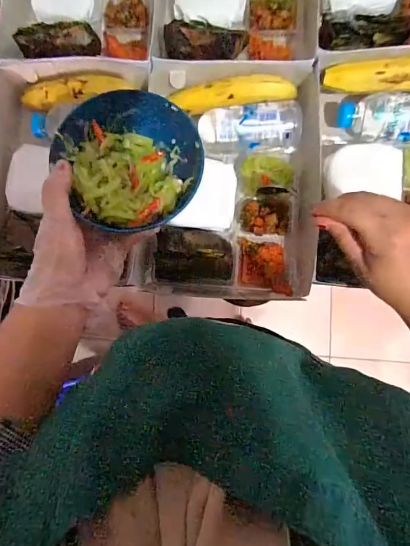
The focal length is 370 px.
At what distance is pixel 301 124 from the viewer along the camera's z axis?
0.476 m

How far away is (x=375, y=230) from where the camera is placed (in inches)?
12.03

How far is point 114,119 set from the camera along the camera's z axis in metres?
0.356

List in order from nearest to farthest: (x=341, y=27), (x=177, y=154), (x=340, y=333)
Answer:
(x=177, y=154)
(x=341, y=27)
(x=340, y=333)

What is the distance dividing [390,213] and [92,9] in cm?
48.8

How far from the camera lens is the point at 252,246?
496 millimetres

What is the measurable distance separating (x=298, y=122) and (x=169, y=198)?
9.25 inches

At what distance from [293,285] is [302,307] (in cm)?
85.9

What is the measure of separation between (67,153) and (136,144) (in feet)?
0.231

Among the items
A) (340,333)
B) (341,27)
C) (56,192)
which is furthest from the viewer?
(340,333)

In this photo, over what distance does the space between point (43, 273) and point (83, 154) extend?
125 millimetres

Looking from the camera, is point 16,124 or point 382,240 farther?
point 16,124

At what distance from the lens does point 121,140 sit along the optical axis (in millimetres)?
365

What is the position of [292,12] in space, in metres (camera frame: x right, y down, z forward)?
(0.118, -0.352, 0.491)

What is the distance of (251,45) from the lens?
0.492 meters

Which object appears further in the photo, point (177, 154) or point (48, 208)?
point (177, 154)

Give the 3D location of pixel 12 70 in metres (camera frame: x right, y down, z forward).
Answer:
(-0.255, -0.269, 0.463)

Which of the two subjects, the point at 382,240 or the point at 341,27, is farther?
the point at 341,27

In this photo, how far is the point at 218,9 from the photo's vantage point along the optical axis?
478 millimetres

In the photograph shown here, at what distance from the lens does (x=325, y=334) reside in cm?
127.0

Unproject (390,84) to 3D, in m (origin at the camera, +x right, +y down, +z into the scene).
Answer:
(0.223, -0.229, 0.451)

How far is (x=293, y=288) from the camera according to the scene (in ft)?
1.551

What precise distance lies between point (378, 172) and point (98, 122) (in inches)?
13.58
